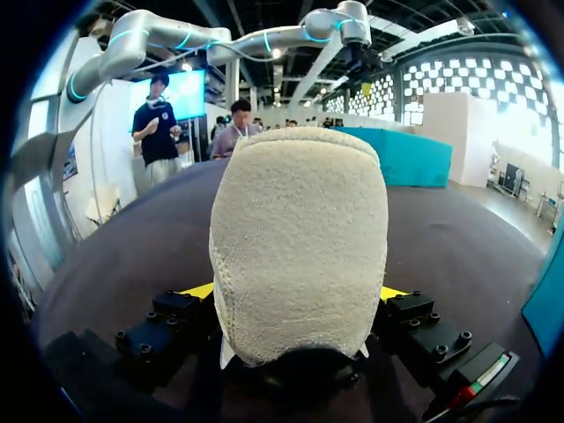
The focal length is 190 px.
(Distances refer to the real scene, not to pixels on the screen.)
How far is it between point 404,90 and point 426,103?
1.000m

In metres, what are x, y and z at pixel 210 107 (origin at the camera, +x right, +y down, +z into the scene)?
(-2.337, -3.017, 4.128)

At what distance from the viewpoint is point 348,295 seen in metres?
0.053

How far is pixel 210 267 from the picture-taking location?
17.0cm

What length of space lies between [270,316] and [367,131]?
0.475 meters

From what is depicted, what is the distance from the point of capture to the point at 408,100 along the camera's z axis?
423.1 centimetres

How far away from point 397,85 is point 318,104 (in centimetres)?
317.9

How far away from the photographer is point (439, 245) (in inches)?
7.47

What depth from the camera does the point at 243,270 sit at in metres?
0.054

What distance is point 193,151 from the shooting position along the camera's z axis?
3.714 metres

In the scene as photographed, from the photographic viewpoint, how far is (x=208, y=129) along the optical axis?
4.127 meters

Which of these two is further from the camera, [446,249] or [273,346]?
[446,249]

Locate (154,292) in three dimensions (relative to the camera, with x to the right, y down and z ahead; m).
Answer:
(-0.134, 0.072, 0.129)

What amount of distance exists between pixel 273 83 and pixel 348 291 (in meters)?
7.807

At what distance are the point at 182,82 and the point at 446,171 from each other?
8.407 ft

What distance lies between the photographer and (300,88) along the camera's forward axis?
19.625 ft

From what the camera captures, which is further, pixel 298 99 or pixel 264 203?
pixel 298 99

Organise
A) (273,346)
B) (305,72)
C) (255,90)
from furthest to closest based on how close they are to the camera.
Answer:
(255,90) → (305,72) → (273,346)

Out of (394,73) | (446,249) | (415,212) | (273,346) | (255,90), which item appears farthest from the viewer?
(255,90)

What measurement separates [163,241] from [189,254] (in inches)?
2.44

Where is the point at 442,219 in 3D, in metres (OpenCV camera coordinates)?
(0.263, 0.006, 0.252)

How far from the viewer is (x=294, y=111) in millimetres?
6022

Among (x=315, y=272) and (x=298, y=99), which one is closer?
(x=315, y=272)
